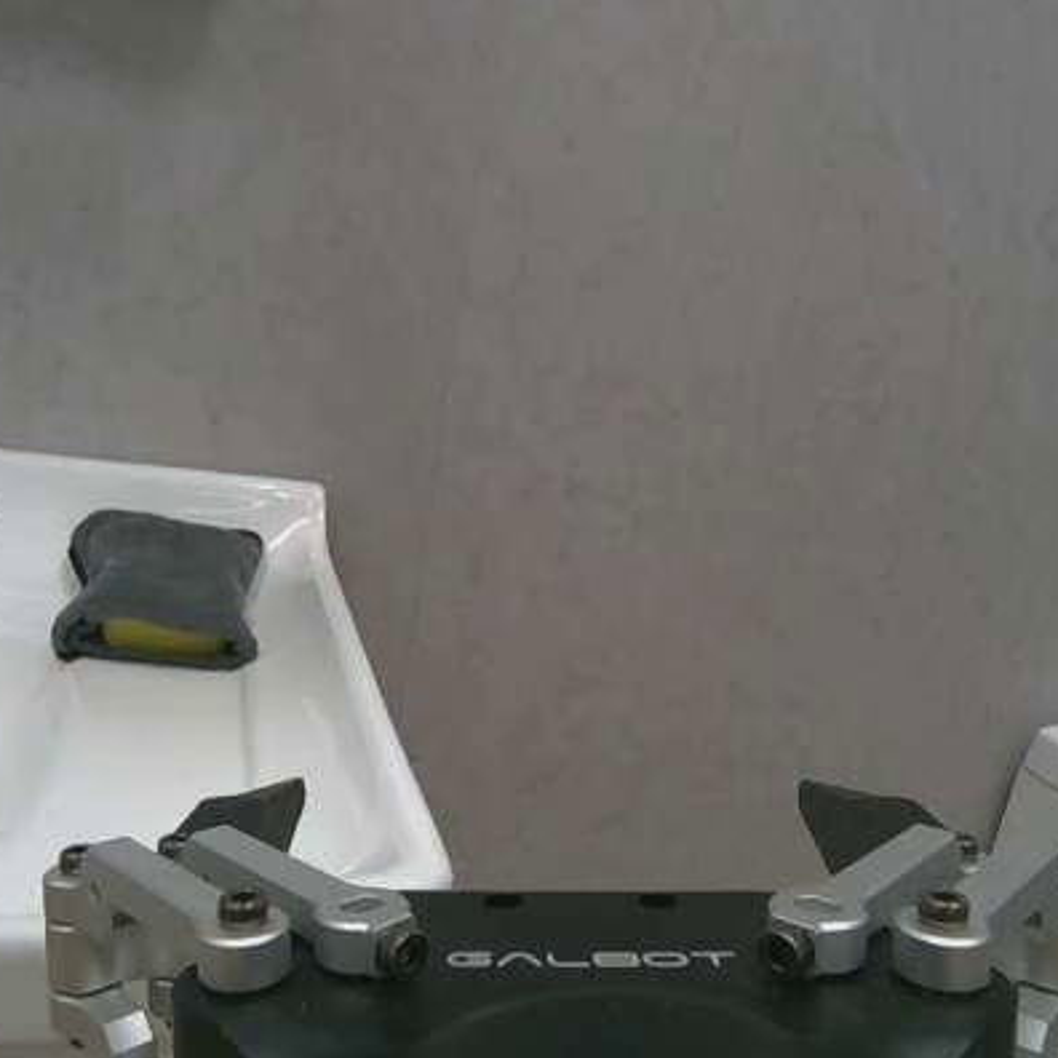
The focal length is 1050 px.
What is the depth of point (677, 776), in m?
0.891
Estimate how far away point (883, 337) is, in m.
0.824
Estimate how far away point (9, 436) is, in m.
0.681
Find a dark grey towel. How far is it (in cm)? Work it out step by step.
Position in the image: (169, 573)
Opposite edges: (82, 584), (247, 597)
Size in pixels = √((247 - 82)² + (597 - 584)²) = 166 px
Real size ≈ 8.8 cm
Distance from the camera = focal length × real size / size in pixels = 1050 × 8.8 / 166 = 55.7 cm
